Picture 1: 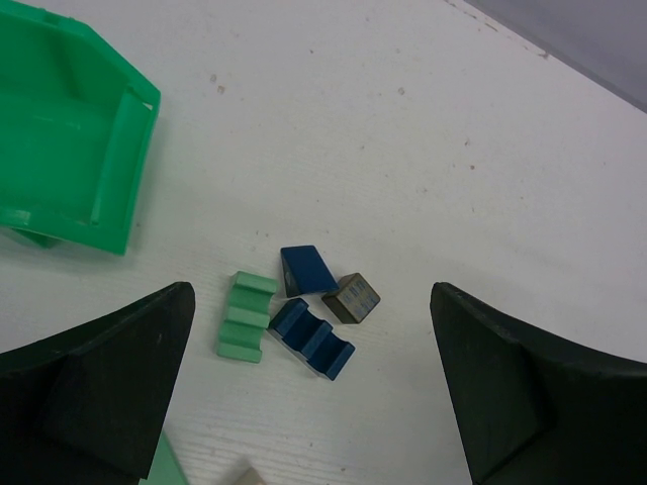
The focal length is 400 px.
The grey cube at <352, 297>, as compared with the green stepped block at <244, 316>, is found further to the right in the image.
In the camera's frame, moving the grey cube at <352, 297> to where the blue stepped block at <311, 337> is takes 0.030 meters to the left, 0.027 meters down and 0.018 meters back.
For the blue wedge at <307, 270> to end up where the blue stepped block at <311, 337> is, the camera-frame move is 0.004 meters to the right, 0.049 meters down and 0.014 meters back.
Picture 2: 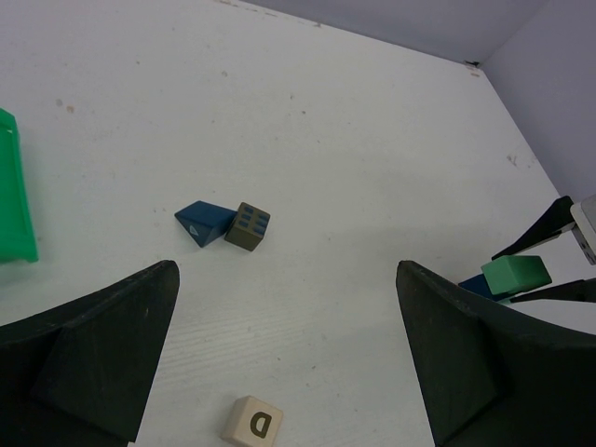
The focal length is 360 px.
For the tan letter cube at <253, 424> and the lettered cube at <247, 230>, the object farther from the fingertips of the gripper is the lettered cube.
